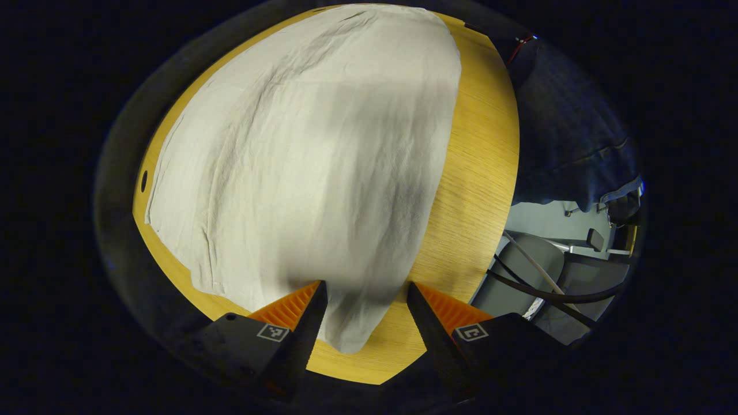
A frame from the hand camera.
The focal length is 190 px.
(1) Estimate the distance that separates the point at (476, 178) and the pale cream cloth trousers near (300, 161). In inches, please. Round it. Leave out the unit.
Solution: 6
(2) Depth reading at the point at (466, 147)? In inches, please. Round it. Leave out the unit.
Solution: 5
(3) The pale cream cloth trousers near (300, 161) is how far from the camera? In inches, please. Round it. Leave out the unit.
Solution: 5
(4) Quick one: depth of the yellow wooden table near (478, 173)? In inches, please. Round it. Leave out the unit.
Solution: 5
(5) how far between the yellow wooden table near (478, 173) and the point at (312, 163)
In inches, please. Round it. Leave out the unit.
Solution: 5
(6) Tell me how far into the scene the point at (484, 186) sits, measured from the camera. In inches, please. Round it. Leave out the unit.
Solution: 5
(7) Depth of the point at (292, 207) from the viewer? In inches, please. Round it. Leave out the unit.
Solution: 5
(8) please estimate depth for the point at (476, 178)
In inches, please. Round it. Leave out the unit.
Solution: 5
